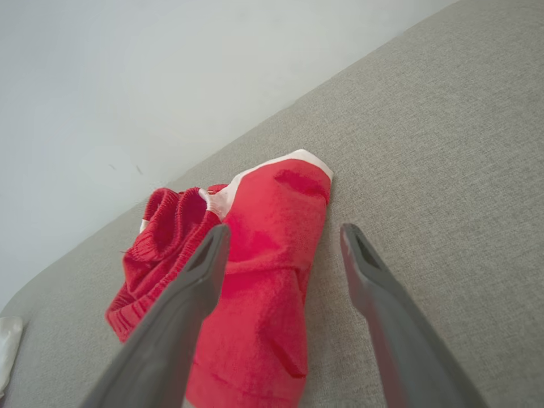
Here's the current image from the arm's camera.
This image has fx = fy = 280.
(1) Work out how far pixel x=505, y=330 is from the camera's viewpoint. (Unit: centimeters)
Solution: 10.9 centimeters.
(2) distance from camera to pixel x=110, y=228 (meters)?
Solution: 0.450 meters.
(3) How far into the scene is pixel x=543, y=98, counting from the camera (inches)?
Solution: 6.4 inches.
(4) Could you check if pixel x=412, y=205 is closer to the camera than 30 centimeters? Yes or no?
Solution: Yes.
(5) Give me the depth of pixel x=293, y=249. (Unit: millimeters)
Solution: 155 millimeters.
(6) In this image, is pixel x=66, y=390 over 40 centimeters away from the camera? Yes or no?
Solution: No.
